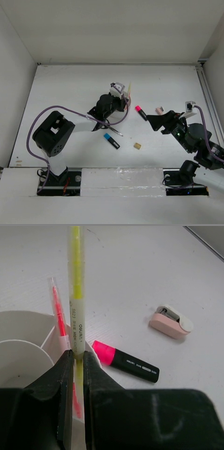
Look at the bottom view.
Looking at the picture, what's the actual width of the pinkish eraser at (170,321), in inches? I'd put it at 1.6 inches.
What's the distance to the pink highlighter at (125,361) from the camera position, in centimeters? Roughly 27.2 centimeters.
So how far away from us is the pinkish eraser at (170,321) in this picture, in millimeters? I'd say 312 millimeters.
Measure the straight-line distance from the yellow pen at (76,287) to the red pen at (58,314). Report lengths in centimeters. approx 6.9 centimeters
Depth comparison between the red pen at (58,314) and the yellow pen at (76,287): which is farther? The red pen is deeper.
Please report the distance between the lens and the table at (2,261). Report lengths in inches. I'd estimate 12.8 inches.
